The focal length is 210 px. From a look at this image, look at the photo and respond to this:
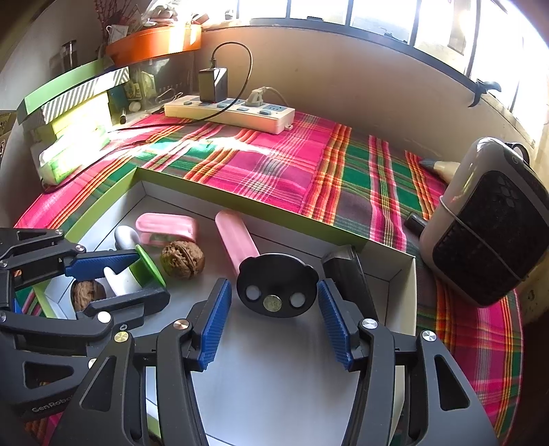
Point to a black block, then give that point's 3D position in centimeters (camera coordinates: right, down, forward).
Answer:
(347, 274), at (4.3, 2.6, 11.7)

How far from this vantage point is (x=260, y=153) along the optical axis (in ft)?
0.812

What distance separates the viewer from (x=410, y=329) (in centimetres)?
9.0

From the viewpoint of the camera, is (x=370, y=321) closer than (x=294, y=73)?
Yes

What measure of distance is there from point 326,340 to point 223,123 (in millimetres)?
336

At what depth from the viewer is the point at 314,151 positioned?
27.1cm

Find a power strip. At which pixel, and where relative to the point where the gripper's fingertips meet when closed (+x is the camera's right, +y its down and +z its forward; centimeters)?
[230,110], offset (-7.0, -23.1, 17.0)

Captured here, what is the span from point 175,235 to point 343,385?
0.145 metres

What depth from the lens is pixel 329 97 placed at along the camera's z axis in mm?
389

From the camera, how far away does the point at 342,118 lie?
407 mm

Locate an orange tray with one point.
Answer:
(154, 43)

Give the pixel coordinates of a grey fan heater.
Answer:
(487,223)

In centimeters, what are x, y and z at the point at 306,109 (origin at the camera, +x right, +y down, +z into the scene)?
(7.7, -27.7, 42.7)

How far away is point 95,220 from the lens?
13.0cm

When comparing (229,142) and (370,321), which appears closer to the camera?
(370,321)

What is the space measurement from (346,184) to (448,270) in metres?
0.143

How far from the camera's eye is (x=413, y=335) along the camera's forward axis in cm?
8.5

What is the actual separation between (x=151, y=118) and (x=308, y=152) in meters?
0.341

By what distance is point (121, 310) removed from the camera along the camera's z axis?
0.274 feet

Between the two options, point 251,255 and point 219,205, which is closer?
point 251,255

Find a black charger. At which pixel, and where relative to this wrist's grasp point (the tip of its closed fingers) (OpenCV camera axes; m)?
[213,84], offset (-0.104, -0.288, 0.162)

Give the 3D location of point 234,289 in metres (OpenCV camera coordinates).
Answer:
(-0.026, 0.039, 0.134)
